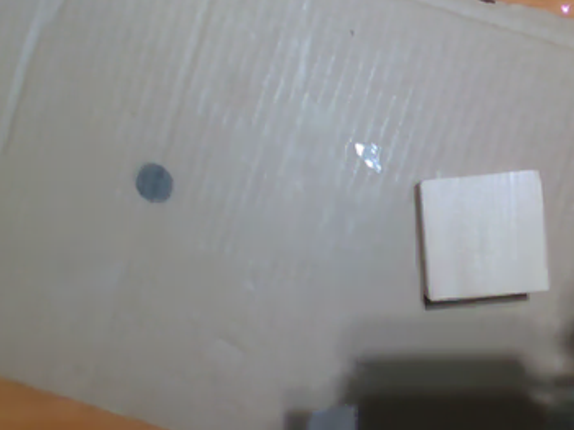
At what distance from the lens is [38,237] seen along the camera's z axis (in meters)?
0.28

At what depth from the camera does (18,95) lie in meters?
0.27

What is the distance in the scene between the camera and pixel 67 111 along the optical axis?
0.27 meters

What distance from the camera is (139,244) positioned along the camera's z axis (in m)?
0.28

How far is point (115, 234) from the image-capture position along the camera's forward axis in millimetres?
276

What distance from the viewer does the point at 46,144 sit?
27.4 cm

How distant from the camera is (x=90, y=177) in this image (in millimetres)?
275

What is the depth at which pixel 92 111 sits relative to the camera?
27.2 cm

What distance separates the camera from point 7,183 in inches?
10.88
